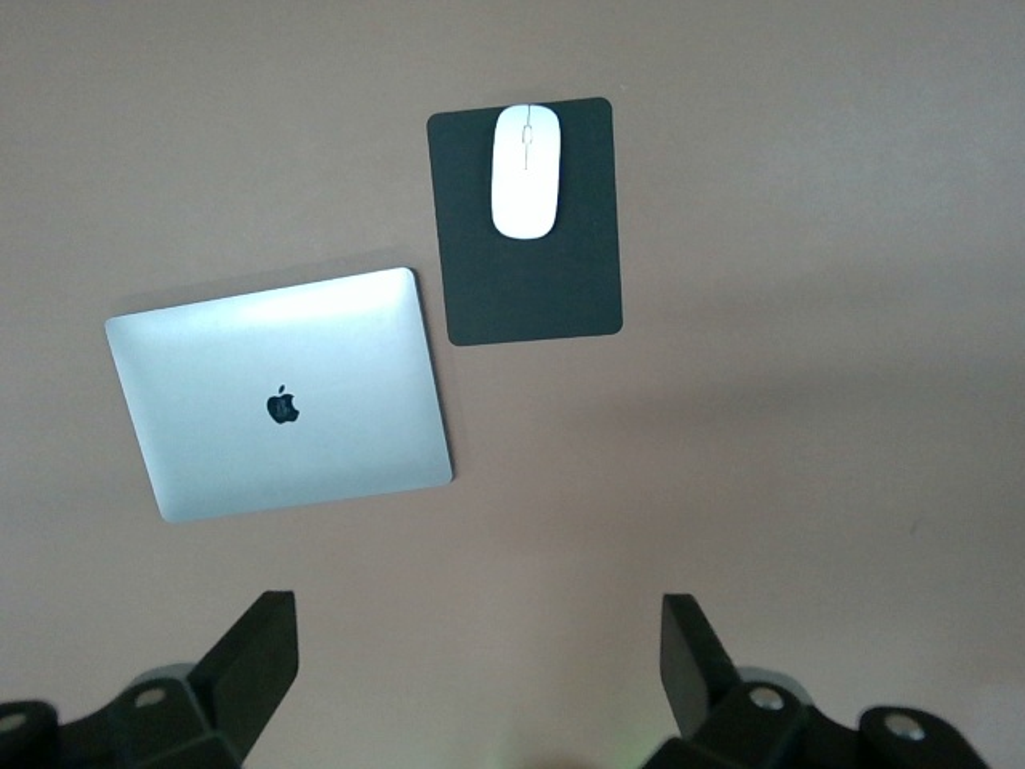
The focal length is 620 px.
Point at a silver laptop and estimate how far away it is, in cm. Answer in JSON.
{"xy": [282, 396], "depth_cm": 59.8}
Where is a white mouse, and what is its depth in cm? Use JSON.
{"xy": [529, 136], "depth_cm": 52.5}
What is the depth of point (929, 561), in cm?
62.2
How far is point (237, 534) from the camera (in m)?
0.637
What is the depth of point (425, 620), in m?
0.650
